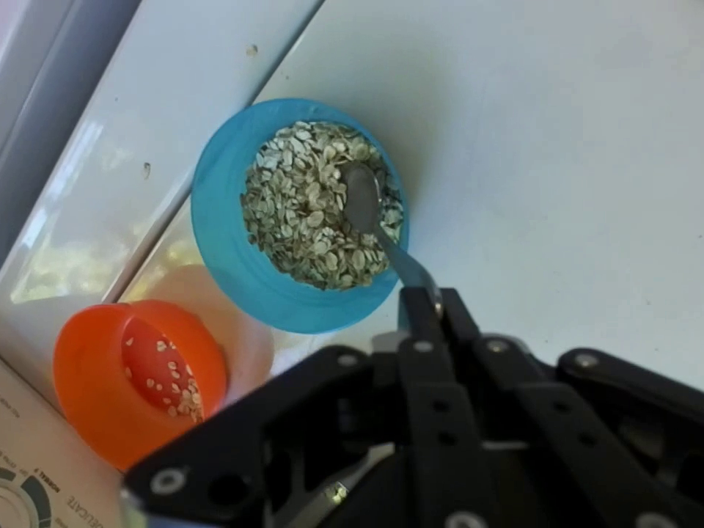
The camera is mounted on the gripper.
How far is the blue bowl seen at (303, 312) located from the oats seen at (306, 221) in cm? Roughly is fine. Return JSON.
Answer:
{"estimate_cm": 5}
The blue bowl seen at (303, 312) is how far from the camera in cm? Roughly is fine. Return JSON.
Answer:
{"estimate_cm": 31}
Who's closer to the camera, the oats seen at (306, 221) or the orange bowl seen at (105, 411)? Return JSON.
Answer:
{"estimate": "oats"}
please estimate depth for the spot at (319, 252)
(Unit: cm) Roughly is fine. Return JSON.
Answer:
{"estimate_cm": 30}
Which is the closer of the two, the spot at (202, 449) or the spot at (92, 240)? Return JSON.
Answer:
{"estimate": "spot at (202, 449)"}
